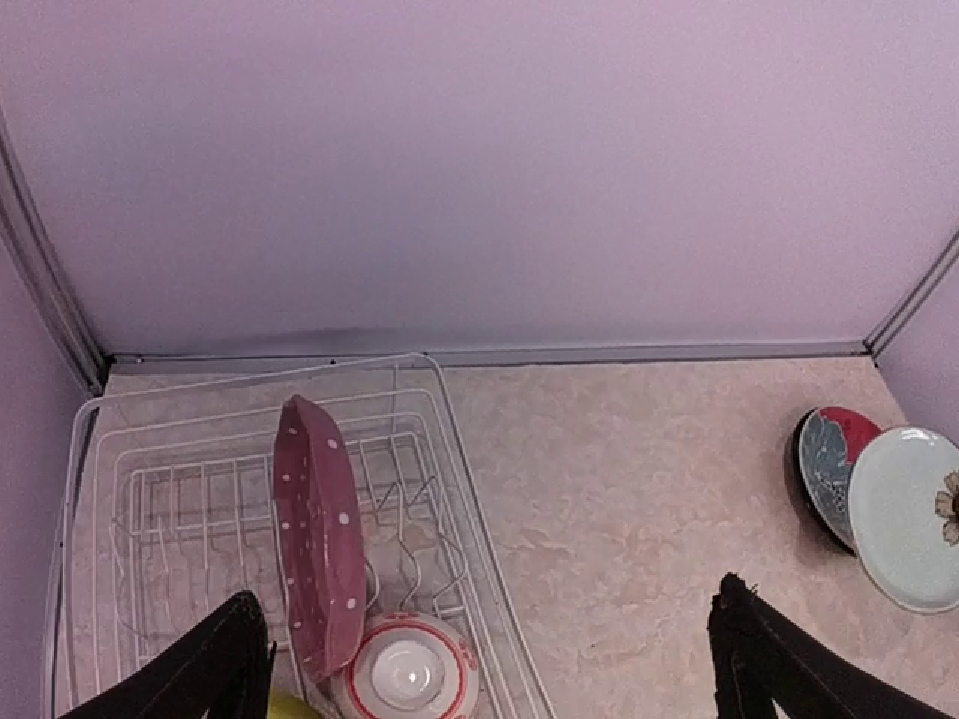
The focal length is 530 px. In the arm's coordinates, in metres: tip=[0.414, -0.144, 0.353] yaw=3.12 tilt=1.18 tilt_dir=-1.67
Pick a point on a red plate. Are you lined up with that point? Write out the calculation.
Red plate: at (315, 493)
Where the gripper would land if it went straight down: (416, 705)
Gap right in the image ≈ -0.063 m
Gap up in the image ≈ 0.100 m
Image right, in the arm's axes = (cos(yaw), sin(yaw)) = (cos(3.12), sin(3.12)) = (-1.000, 0.022)
Image up, in the arm's axes = (-sin(yaw), cos(yaw)) = (-0.022, -1.000)
Move = gap right × image right + gap up × image up = -0.063 × (-1.000, 0.022) + 0.100 × (-0.022, -1.000) = (0.061, -0.101) m
New position = tip + move = (0.414, -0.144) + (0.061, -0.101) = (0.475, -0.245) m
Distance to move = √(0.061² + (-0.101)²) = 0.118 m
Lined up (within 0.02 m)? 0.118 ≥ 0.02, so no
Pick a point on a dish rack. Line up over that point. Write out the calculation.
Dish rack: at (168, 513)
Where the gripper would land if it went straight down: (416, 705)
Gap right in the image ≈ -0.232 m
Gap up in the image ≈ 0.148 m
Image right, in the arm's axes = (cos(yaw), sin(yaw)) = (cos(3.12), sin(3.12)) = (-1.000, 0.022)
Image up, in the arm's axes = (-sin(yaw), cos(yaw)) = (-0.022, -1.000)
Move = gap right × image right + gap up × image up = -0.232 × (-1.000, 0.022) + 0.148 × (-0.022, -1.000) = (0.229, -0.153) m
New position = tip + move = (0.414, -0.144) + (0.229, -0.153) = (0.643, -0.297) m
Distance to move = √(0.229² + (-0.153)²) = 0.275 m
Already lined up (within 0.02 m)? 0.275 ≥ 0.02, so no
